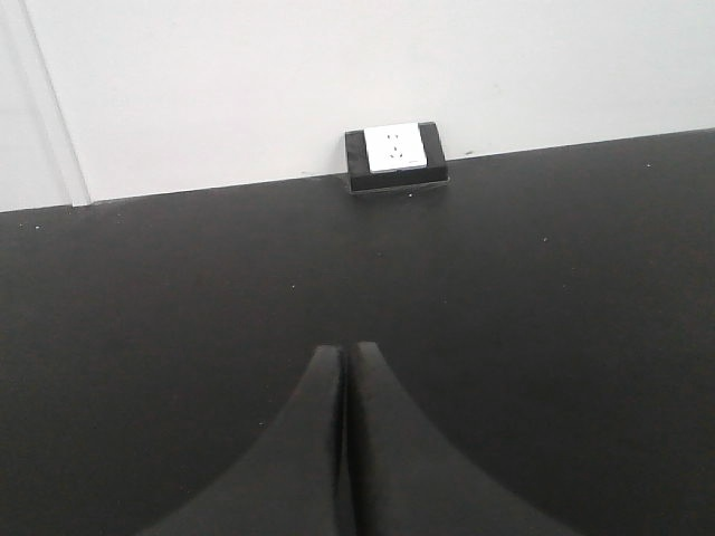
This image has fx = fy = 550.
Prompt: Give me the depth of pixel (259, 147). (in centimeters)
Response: 87.2

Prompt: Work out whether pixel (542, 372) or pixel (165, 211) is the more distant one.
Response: pixel (165, 211)

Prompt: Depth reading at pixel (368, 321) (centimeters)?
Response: 52.5

